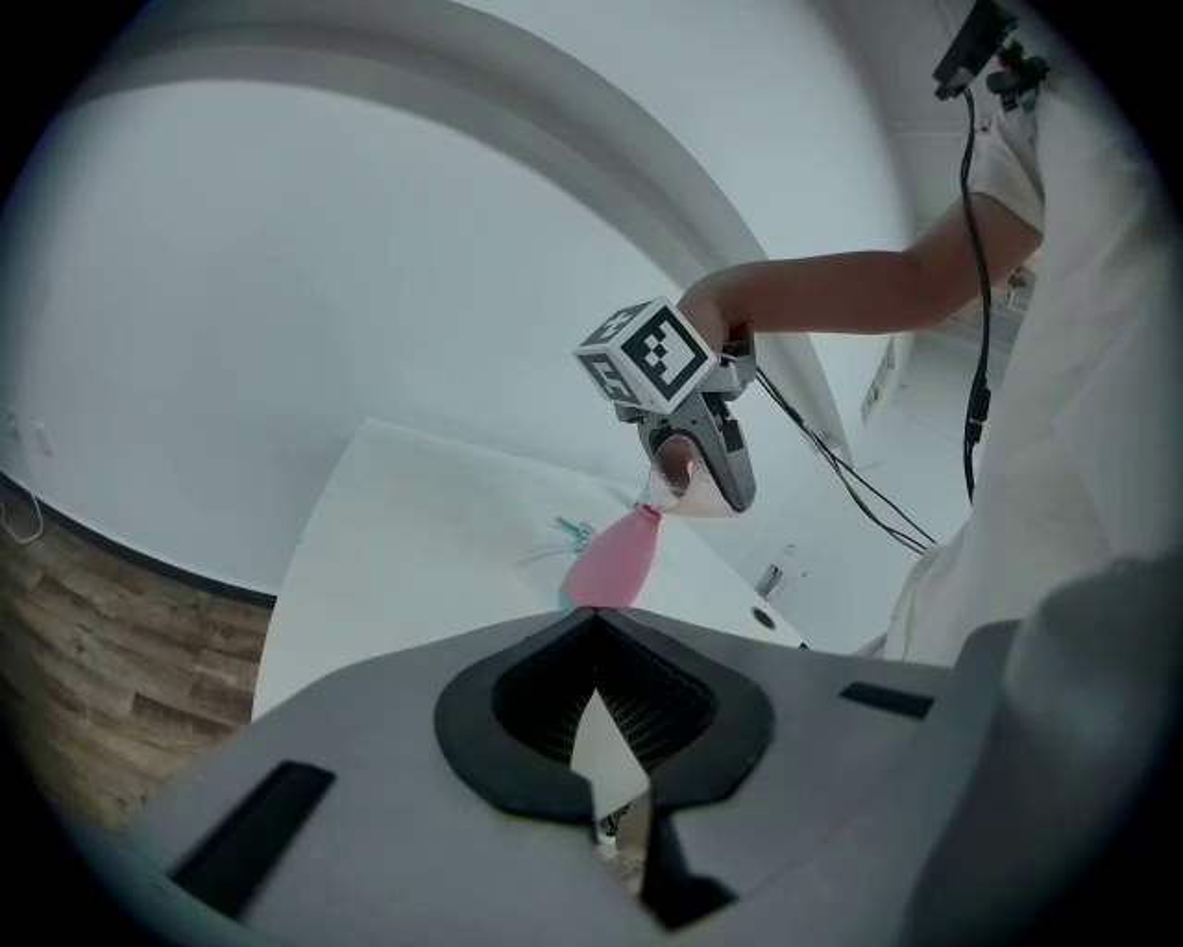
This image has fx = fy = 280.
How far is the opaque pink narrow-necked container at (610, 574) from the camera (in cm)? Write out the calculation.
Physical size ≈ 6.9 cm
Edge pixels: (589, 543), (643, 579)
Size in pixels = √((643 - 589)² + (579 - 543)²) = 65 px
Depth = focal length × physical size / size in pixels = 280 × 6.9 / 65 = 29.7 cm
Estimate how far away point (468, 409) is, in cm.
57.0
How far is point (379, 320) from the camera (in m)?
0.41
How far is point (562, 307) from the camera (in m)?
0.55
